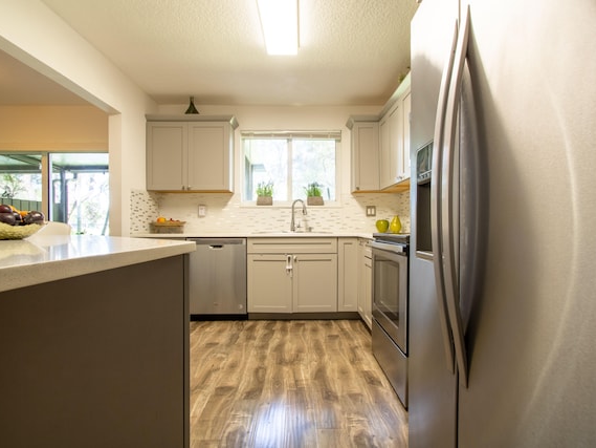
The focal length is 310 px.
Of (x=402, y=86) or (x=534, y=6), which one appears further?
(x=402, y=86)

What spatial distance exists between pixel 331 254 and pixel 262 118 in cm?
197

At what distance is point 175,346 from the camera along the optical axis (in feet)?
3.29

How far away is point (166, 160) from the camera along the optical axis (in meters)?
3.63

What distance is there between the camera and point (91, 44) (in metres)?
2.64

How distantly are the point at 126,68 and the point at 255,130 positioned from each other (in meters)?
1.52

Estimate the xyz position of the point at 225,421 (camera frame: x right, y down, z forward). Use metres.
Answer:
(-0.36, 0.98, 1.53)

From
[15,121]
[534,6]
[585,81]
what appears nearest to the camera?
[585,81]

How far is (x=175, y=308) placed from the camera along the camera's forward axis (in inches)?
39.4

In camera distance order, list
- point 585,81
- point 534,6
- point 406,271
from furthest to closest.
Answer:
1. point 406,271
2. point 534,6
3. point 585,81

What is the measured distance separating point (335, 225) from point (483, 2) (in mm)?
3256

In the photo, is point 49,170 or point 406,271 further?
point 49,170

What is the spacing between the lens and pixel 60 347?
0.64 metres

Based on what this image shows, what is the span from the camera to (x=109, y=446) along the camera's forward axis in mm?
754

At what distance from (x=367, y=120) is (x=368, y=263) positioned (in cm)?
174

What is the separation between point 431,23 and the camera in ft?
3.44

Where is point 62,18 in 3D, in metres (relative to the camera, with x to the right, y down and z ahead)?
(-1.80, -1.56, 2.31)

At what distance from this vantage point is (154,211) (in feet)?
12.5

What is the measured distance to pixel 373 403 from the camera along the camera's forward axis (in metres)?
1.71

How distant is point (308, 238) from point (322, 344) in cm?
113

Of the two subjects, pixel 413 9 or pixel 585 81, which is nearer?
pixel 585 81

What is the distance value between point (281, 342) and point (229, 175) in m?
1.99

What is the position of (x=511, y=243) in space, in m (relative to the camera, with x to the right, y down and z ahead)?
(0.43, 0.04, 0.63)
